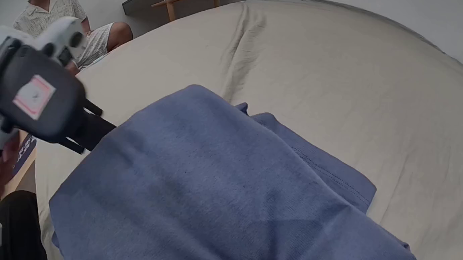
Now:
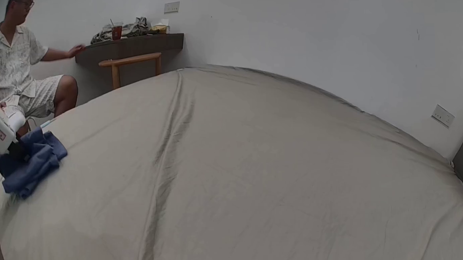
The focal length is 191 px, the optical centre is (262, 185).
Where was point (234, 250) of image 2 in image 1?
[341, 129]
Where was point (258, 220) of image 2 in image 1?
[365, 105]
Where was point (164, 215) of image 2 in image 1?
[243, 90]
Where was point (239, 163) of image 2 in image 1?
[331, 56]
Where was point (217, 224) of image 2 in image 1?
[316, 101]
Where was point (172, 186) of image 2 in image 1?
[253, 67]
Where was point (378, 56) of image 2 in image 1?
out of view
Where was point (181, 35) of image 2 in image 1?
out of view
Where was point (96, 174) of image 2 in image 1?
[157, 71]
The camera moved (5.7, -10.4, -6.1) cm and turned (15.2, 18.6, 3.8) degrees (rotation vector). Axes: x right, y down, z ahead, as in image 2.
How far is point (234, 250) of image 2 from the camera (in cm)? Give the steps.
Match in image 1: (341, 129)
Lens distortion: too large to triangulate
Depth ≈ 26.7 cm
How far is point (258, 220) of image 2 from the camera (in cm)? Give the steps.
Match in image 1: (365, 105)
Lens distortion: too large to triangulate
Depth ≈ 31.6 cm
